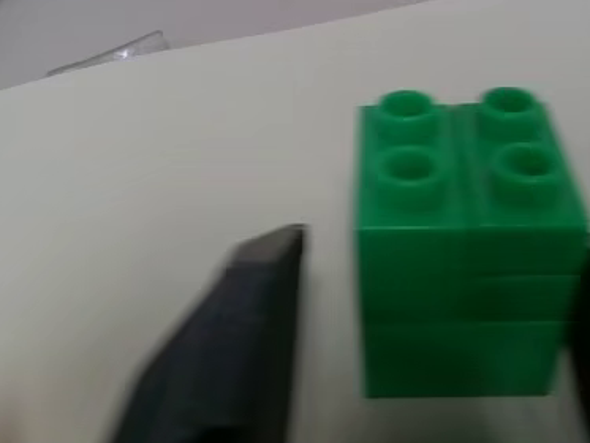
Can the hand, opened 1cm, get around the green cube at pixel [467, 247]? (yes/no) no
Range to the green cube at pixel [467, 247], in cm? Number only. 7.9
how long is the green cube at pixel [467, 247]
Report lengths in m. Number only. 0.045
